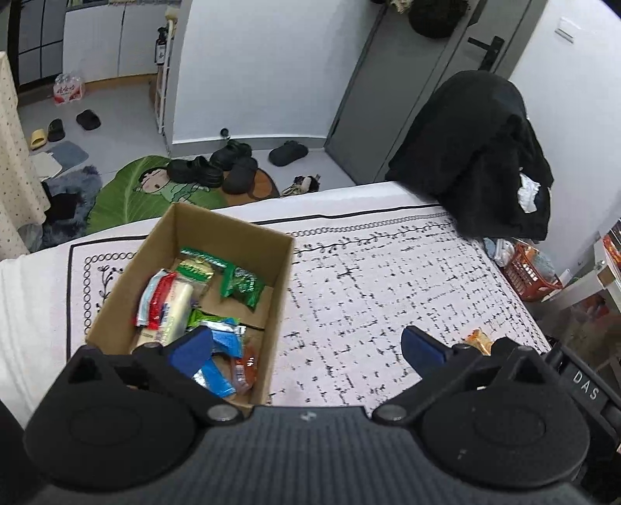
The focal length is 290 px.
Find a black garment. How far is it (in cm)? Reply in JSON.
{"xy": [466, 146], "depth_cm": 50.1}
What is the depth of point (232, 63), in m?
0.987
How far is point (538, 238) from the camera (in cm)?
63.9
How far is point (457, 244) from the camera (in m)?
0.555
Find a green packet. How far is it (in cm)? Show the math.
Pixel: (240, 284)
Edge pixels: (223, 278), (260, 294)
Span in the image = √((260 - 223)² + (294 - 278)²) = 40 px
Actual span ≈ 4.8 cm
Distance = focal length · actual span / span in the image = 290 · 4.8 / 40 = 34.8 cm
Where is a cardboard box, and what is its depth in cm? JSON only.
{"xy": [264, 251], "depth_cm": 33.1}
